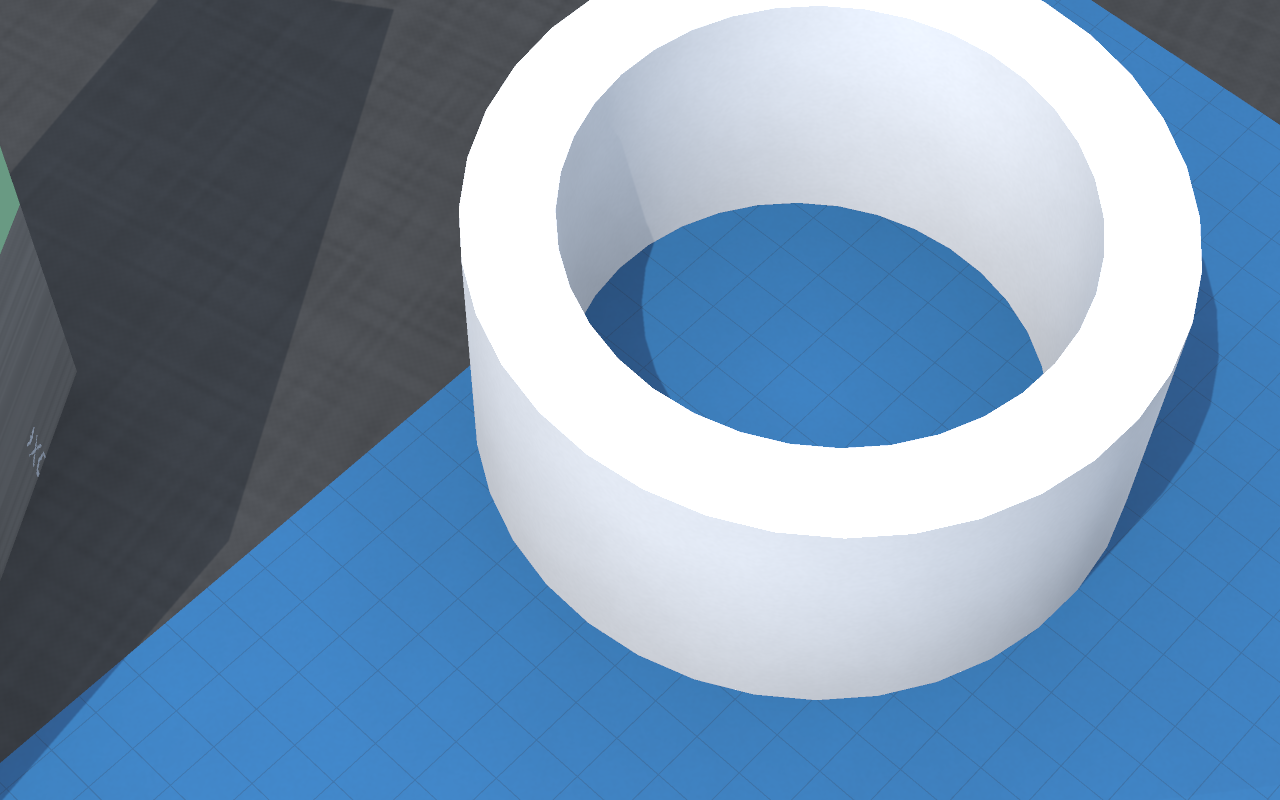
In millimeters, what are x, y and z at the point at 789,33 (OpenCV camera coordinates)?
(22, -55, 357)

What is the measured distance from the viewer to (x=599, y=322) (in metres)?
0.38

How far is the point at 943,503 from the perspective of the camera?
0.31 m

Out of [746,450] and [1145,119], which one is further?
[1145,119]

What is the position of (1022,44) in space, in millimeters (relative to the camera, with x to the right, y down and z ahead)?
(56, -52, 348)

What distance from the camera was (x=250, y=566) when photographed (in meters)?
0.35

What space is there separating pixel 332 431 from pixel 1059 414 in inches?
4.56

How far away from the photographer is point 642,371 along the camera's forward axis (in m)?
0.38

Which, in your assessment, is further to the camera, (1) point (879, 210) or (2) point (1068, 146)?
(1) point (879, 210)

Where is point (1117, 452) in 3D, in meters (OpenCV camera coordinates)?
(0.063, 0.007, 0.317)

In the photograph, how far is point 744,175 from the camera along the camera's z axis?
15.13 inches

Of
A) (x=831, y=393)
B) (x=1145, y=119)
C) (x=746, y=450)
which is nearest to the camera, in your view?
(x=746, y=450)

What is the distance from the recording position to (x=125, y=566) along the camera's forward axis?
14.00 inches

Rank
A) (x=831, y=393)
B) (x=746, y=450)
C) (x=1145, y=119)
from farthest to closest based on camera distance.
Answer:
(x=831, y=393) > (x=1145, y=119) > (x=746, y=450)

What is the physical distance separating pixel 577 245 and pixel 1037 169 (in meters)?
0.07

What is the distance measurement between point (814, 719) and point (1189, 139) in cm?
12.6

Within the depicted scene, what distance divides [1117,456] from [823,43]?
8.1 centimetres

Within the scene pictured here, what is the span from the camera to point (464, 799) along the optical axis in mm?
336

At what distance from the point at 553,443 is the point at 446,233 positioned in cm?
8.2

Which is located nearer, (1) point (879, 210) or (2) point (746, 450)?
(2) point (746, 450)

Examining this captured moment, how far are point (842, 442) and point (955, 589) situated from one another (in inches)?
2.02

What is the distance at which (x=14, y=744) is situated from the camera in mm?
340

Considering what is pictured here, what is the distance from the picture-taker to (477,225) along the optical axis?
0.33 m
